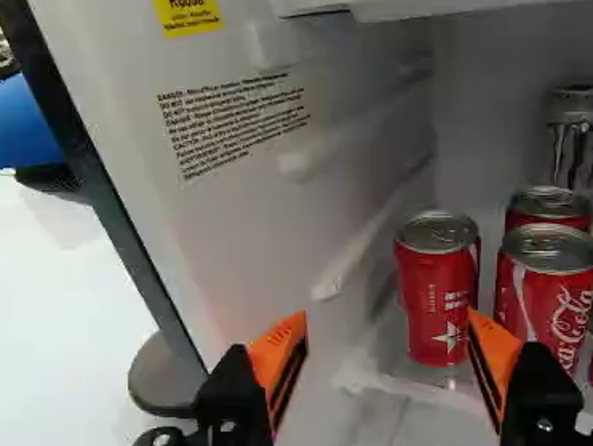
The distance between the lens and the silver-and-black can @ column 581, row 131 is 0.286 m.
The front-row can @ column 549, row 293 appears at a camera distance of 0.178 m.
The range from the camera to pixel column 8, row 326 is 1.170 m.
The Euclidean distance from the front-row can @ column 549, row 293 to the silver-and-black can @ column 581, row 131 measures 0.191 m.
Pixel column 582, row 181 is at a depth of 0.300 m.
